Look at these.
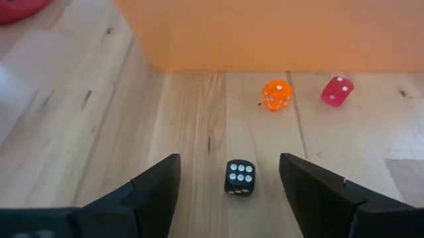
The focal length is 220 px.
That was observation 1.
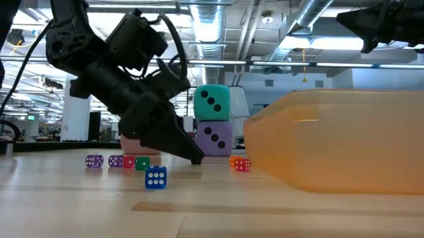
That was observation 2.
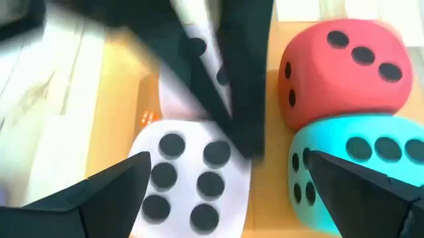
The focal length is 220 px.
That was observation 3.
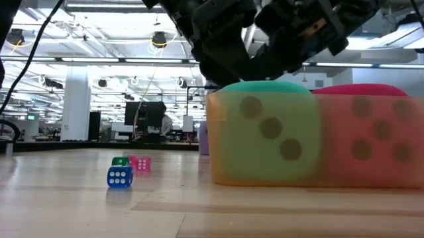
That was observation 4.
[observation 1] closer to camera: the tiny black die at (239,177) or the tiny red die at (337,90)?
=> tiny black die
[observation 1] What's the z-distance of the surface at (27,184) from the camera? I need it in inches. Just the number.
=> 4.4
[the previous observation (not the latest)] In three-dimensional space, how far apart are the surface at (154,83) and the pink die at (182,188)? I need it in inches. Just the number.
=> 5.8
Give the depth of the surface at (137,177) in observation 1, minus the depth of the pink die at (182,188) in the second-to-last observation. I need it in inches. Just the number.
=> -2.1
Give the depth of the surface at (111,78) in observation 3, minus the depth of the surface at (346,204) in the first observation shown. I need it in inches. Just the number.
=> 7.3
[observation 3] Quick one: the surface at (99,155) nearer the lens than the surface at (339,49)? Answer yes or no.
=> No
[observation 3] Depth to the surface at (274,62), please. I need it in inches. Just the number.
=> 9.9
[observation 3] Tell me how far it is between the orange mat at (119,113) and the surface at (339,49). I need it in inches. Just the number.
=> 8.4
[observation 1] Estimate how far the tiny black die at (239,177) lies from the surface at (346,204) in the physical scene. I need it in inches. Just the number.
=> 2.0
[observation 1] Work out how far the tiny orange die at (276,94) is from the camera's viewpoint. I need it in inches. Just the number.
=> 5.1
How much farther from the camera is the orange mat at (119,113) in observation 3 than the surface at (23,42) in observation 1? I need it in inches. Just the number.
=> 2.1
